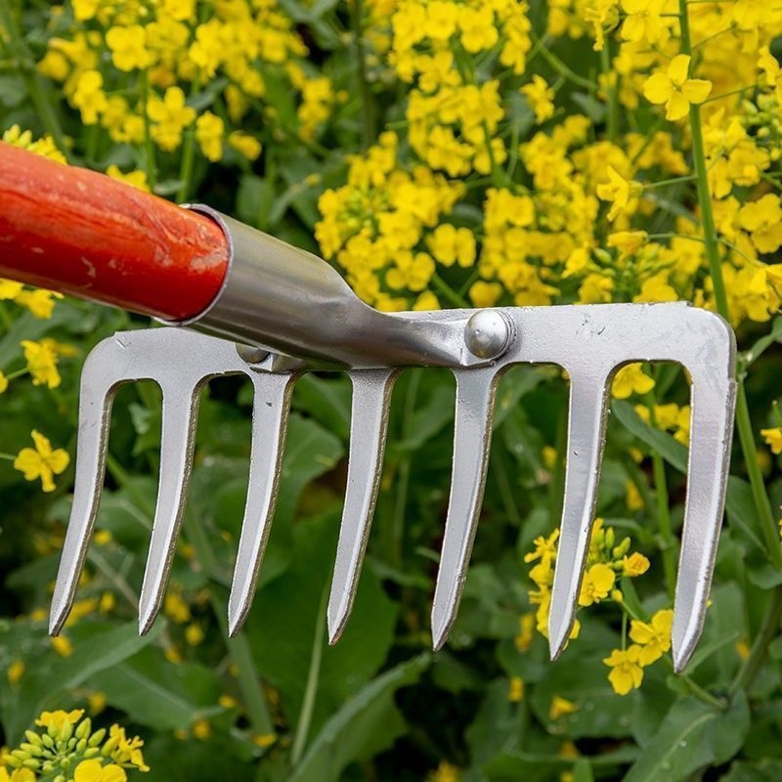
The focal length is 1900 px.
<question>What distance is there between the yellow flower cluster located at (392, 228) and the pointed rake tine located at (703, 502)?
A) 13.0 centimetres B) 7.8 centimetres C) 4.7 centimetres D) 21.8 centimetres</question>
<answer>D)</answer>
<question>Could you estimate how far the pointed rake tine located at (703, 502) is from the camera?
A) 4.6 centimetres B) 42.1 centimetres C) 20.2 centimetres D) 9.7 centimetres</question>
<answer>B)</answer>
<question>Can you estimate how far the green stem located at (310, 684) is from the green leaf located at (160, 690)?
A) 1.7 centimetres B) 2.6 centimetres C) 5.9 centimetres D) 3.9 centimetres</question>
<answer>C)</answer>
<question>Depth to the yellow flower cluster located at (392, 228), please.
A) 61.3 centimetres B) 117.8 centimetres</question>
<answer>A)</answer>
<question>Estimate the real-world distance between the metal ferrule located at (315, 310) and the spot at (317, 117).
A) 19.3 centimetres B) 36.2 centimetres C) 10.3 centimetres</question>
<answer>B)</answer>
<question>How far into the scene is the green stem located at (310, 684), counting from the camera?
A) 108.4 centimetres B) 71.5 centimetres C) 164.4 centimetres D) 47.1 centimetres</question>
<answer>B)</answer>
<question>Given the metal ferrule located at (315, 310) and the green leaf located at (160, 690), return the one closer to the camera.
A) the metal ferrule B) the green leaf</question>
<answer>A)</answer>
